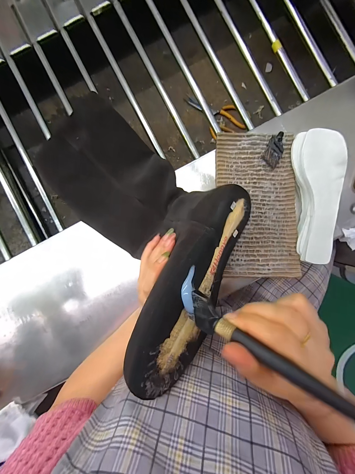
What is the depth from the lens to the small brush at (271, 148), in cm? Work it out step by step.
Opposite edges: (283, 132), (267, 165)
Physical span across the view ~ 6.6 cm
Span in the image = sqrt((283 - 267)**2 + (165 - 132)**2) = 37 px
Focal length ~ 200 px
Depth = focal length * physical span / span in the image = 200 * 6.6 / 37 = 35.7 cm
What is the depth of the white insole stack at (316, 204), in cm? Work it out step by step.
Opposite edges: (319, 128), (319, 264)
Physical span across the view ~ 23.3 cm
Span in the image = 264 - 128 = 136 px
Depth = focal length * physical span / span in the image = 200 * 23.3 / 136 = 34.3 cm
